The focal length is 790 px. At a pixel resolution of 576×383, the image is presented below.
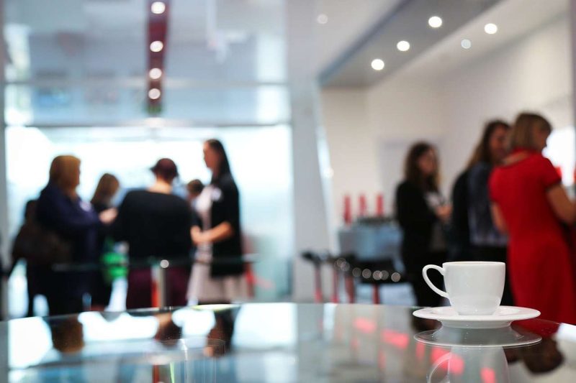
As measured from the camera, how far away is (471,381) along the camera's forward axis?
810mm

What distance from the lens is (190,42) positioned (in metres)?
6.97

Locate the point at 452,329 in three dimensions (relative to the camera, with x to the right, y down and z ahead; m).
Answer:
(0.24, 0.20, 1.16)

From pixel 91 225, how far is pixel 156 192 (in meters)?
0.87

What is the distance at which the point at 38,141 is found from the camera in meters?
9.31

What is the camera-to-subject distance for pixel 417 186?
504 centimetres

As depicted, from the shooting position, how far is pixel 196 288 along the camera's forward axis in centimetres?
473

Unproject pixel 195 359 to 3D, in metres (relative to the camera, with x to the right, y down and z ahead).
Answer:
(-0.12, 0.22, 1.02)

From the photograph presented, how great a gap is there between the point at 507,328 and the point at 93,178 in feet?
28.9

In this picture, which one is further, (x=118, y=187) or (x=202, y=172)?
(x=202, y=172)

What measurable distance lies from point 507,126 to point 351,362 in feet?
11.2

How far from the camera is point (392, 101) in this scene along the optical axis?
11500 millimetres

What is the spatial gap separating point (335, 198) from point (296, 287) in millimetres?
1138

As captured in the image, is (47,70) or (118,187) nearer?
(118,187)

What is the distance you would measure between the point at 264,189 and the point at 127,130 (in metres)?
1.80

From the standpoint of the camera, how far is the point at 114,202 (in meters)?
9.48

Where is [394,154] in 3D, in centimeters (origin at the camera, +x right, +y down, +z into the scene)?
(158, -56, 1180)

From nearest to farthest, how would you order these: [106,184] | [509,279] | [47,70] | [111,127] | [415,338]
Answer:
[415,338] → [509,279] → [106,184] → [47,70] → [111,127]

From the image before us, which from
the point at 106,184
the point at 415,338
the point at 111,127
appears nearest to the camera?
the point at 415,338

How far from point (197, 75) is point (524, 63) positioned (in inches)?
145

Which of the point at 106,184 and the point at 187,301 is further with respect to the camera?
the point at 106,184

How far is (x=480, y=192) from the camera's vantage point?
405cm

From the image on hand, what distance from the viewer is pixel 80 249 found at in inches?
197
